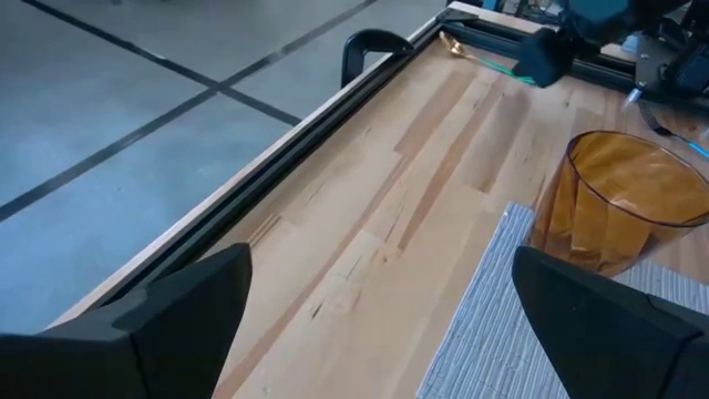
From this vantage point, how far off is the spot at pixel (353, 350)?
~266 mm

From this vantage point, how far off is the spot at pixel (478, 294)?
~302 mm

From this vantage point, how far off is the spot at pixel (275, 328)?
~274 mm

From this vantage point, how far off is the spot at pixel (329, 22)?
~2785 mm

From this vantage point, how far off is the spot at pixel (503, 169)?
~412 mm

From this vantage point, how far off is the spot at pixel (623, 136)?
~269 mm

